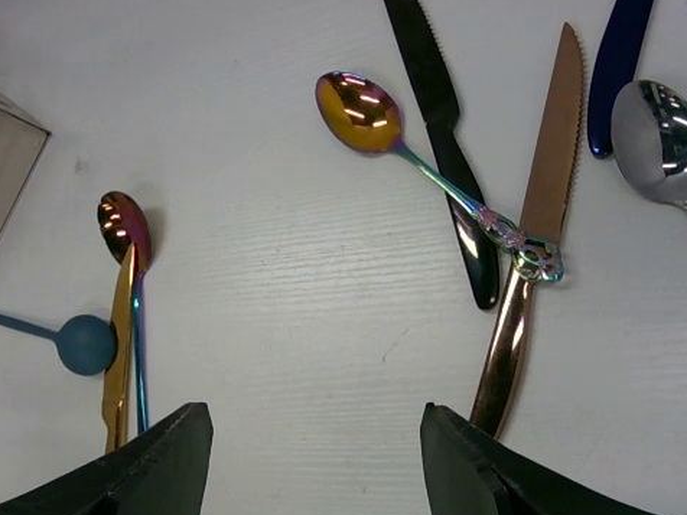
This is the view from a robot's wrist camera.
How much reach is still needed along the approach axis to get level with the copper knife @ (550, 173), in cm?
14.8 centimetres.
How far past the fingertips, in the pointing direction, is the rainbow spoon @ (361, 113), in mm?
200 millimetres.
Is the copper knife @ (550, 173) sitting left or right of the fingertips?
Right.
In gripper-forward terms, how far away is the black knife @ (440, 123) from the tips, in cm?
18.9 centimetres.
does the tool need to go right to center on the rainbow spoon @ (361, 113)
Yes.
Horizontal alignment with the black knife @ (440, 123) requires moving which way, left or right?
Right.
